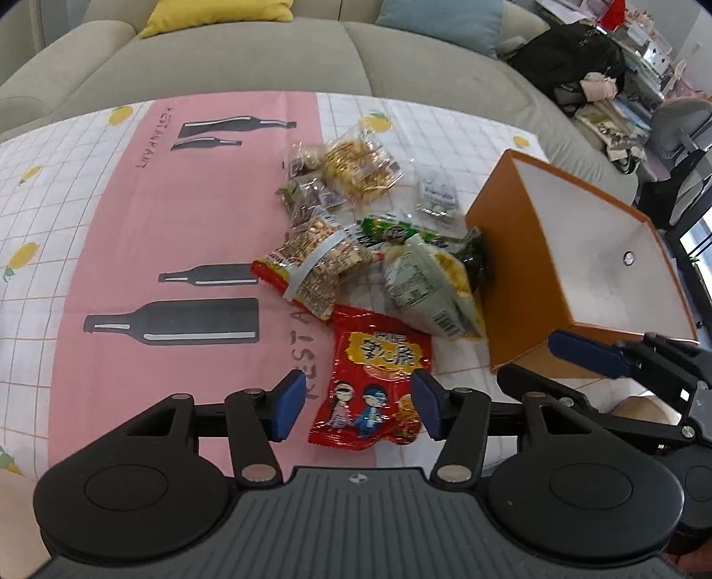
1. Give the 3D distance separating the point at 508,152 and the point at 612,262. Report lengths in m.
0.304
2. Give me the range from the camera to the point at 612,262. Report lengths in m.
0.430
3. Please give distance of the point at 208,426 from the point at 244,298. Report lengths in m.
0.210
4. What's the range from the camera to the point at 208,426 (m)?
0.089
5. Which is closest to the camera between the point at 244,298 and the point at 442,426?
point at 442,426
6. Please tell me the depth of the point at 196,240 as seen from the camera. Report lengths in m.
0.306
7. Tell me the distance between the camera and the point at 132,291. Report lengths in m.
0.264
